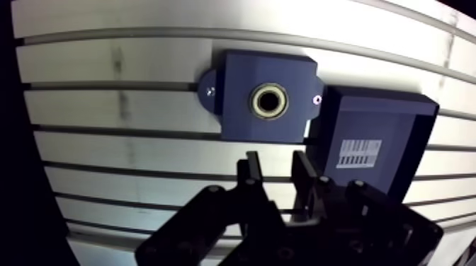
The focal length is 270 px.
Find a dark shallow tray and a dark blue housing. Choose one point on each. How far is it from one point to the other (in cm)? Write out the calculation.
Dark shallow tray: at (425, 134), depth ≈ 24.1 cm
Dark blue housing: at (241, 77), depth ≈ 21.2 cm
Offset across the image ≈ 21.1 cm
Depth offset = 24.1 − 21.2 = 2.9 cm
Total distance = √(offset across the image² + depth offset²) = √(21.1² + 2.9²) = 21.3 cm
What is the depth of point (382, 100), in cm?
21.5
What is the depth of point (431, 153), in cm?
28.5
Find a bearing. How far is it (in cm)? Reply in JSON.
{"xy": [269, 101], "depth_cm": 22.3}
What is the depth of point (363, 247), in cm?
7.9
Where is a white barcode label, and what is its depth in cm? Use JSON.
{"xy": [360, 152], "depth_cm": 27.1}
